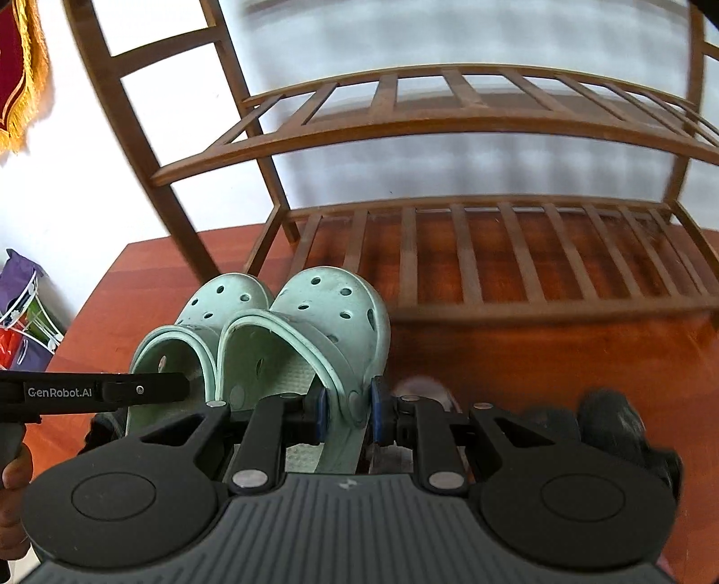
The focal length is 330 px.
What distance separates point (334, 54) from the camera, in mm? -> ~357 mm
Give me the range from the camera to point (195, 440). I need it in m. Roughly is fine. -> ~0.07 m
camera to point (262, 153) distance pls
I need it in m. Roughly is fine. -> ~0.22 m
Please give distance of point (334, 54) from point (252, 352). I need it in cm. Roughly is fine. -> ~41 cm
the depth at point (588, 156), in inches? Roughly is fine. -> ~15 in
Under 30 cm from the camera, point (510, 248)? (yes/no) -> No
